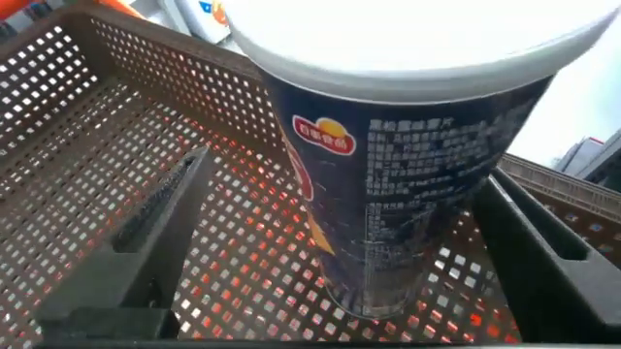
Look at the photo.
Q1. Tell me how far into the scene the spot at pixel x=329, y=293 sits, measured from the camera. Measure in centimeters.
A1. 21.7 cm.

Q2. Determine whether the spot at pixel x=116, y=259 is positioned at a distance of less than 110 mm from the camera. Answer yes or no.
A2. Yes.

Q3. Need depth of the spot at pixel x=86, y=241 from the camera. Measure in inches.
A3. 10.7 in.

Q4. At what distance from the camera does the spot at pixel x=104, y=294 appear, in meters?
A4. 0.067 m.

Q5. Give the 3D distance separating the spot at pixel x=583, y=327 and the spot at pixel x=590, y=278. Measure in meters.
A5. 0.012 m.

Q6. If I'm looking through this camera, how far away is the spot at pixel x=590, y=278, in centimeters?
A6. 7.3 cm.

